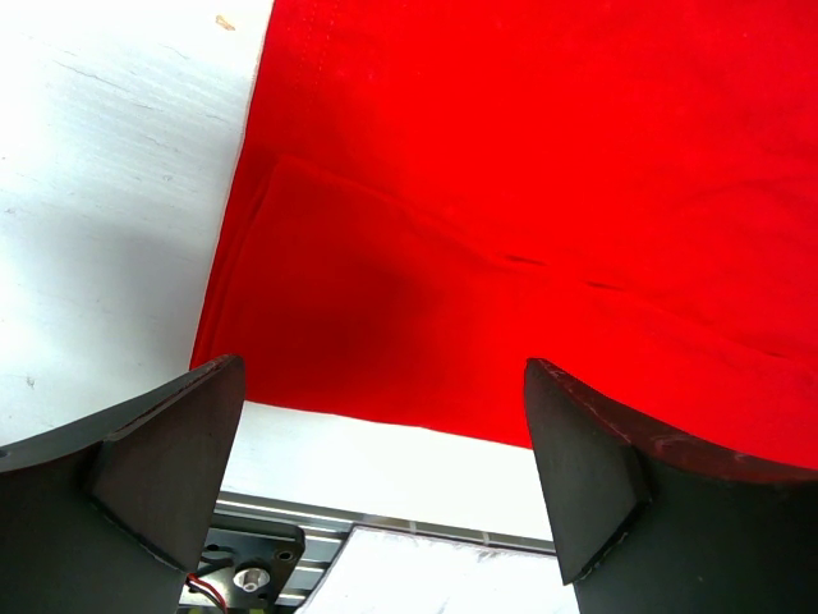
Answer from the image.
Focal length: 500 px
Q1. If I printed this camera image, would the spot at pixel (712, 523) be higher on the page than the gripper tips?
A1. no

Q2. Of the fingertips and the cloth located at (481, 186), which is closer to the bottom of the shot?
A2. the fingertips

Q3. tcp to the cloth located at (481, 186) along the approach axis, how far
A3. 83 millimeters

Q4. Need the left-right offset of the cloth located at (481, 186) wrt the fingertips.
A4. 37 millimeters right

